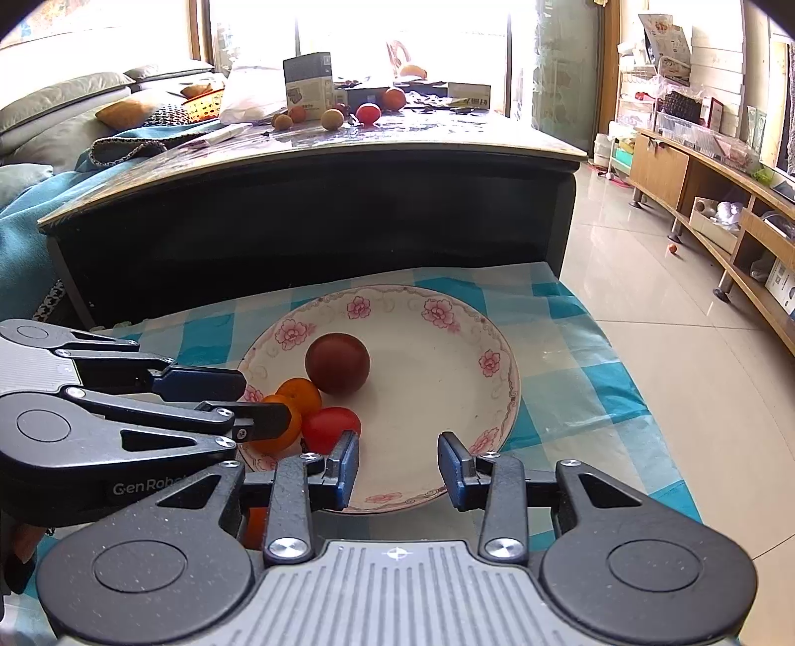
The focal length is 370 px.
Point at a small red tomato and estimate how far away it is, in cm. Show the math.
Pixel: (330, 428)
Edges: (305, 443), (354, 413)
Span in the image = sqrt((354 - 305)^2 + (443 - 413)^2) = 57 px
Actual span ≈ 3.3 cm
Depth = focal length * actual span / span in the image = 370 * 3.3 / 57 = 21.4 cm
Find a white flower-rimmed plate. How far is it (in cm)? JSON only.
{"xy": [447, 377], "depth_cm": 24.5}
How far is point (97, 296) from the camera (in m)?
0.376
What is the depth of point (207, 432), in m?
0.120
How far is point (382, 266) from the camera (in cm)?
33.4
